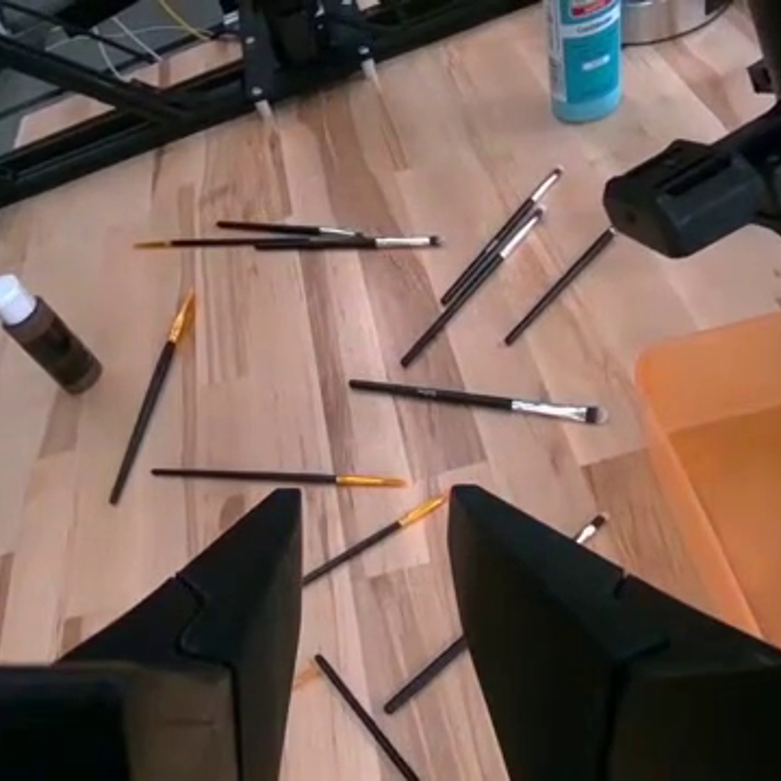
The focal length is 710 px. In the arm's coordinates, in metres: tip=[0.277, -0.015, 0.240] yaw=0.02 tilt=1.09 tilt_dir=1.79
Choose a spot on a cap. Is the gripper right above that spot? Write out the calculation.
Cap: pixel (9, 300)
Going straight down, the gripper lands: below the image
Error right in the image ~ -0.278 m
Error up in the image ~ 0.283 m
Image right, in the arm's axes = (cos(yaw), sin(yaw)) = (cos(0.02), sin(0.02)) = (1.000, 0.020)
Image up, in the arm's axes = (-sin(yaw), cos(yaw)) = (-0.020, 1.000)
Move = error right * image right + error up * image up = -0.278 * (1.000, 0.020) + 0.283 * (-0.020, 1.000) = (-0.284, 0.277) m
Goal = tip + move = (0.277, -0.015) + (-0.284, 0.277) = (-0.007, 0.262) m
Length of the move = sqrt((-0.284)**2 + 0.277**2) = 0.397 m
Lined up (within 0.02 m)? 0.397 >= 0.02, so no
